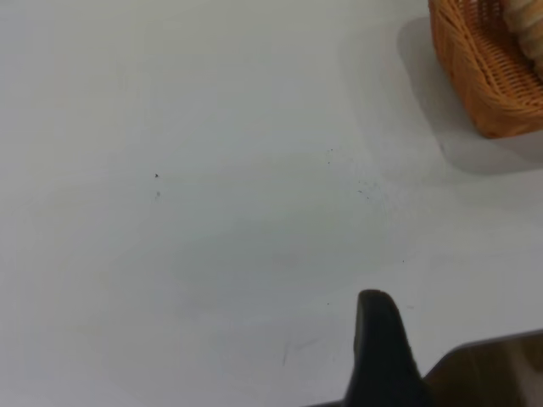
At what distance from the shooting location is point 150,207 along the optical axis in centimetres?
48.2

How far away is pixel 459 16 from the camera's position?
1.473 ft

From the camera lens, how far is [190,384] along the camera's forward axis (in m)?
0.410

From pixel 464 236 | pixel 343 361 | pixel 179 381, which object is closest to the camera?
pixel 343 361

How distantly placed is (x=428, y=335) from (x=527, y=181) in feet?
0.579

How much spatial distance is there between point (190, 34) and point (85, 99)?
13.4 cm

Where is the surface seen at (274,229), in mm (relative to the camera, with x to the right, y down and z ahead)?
(-3, 18, 466)

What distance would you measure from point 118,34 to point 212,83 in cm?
13.0

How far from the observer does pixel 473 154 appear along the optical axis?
0.493 meters

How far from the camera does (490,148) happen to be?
0.495 metres

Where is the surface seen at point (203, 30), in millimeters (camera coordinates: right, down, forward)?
(-82, -199, 578)

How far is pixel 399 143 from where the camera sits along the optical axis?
0.502 meters

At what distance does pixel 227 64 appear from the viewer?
0.555m

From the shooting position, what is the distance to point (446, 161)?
49.1 cm

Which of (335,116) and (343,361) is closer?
(343,361)

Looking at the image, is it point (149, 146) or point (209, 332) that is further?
point (149, 146)

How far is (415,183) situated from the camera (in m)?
0.481

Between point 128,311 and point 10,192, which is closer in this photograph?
point 128,311

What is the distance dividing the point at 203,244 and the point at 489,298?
0.246 metres

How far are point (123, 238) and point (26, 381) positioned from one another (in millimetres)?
136

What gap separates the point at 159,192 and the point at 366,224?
7.64 inches

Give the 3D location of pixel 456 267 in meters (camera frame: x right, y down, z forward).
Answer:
(0.152, 0.049, 0.444)

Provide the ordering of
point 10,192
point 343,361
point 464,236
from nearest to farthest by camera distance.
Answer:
1. point 343,361
2. point 464,236
3. point 10,192
